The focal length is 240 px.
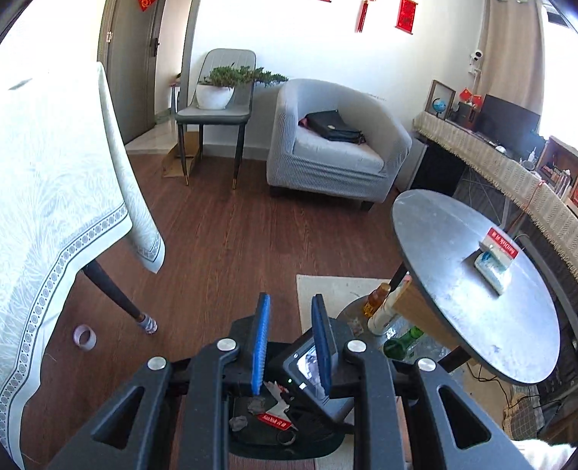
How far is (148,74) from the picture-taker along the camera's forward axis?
5.503 feet

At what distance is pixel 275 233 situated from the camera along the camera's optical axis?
3.543 ft

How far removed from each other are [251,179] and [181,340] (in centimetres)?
107.9

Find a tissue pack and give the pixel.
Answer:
[493, 261]

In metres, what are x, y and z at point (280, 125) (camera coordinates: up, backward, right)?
(0.492, -0.973, -0.040)

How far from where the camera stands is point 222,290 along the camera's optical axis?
791 millimetres

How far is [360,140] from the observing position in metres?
1.239

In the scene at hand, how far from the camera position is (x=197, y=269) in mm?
842

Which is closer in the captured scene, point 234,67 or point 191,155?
point 234,67

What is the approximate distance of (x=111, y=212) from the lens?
28.6 centimetres

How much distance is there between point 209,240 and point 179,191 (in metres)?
0.478

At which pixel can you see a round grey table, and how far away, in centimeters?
[476,317], 21.0 centimeters

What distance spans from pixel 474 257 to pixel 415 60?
1.701m

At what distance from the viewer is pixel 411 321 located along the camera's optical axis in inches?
15.32

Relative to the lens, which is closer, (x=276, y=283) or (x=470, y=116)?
(x=276, y=283)

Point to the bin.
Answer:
[311, 445]

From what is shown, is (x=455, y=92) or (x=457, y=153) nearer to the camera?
(x=457, y=153)

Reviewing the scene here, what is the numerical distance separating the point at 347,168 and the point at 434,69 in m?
1.261

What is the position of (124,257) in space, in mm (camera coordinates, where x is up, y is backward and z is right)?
(-91, -800, -683)

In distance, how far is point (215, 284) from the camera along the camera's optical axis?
80.4 cm
